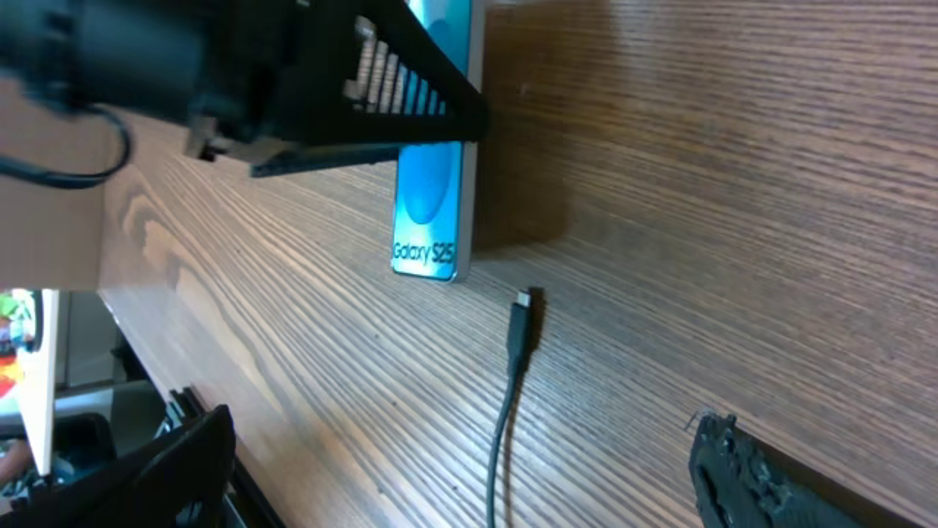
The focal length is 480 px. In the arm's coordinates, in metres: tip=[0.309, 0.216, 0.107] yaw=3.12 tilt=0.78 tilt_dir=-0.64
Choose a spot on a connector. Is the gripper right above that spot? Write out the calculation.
Connector: at (522, 317)
Where the gripper would land: (655, 350)
Gap right in the picture ~ -0.058 m
Gap up in the picture ~ 0.009 m
Picture right, in the arm's axes = (cos(yaw), sin(yaw)) = (cos(3.12), sin(3.12)) = (-1.000, 0.022)
Picture up, in the arm's axes = (-sin(yaw), cos(yaw)) = (-0.022, -1.000)
Move = gap right * picture right + gap up * picture up = -0.058 * (-1.000, 0.022) + 0.009 * (-0.022, -1.000) = (0.058, -0.010) m
New position = tip + move = (0.309, 0.216) + (0.058, -0.010) = (0.367, 0.206) m
Length of the move = sqrt(0.058**2 + (-0.010)**2) = 0.059 m
Lined up (within 0.02 m)? 0.059 >= 0.02, so no
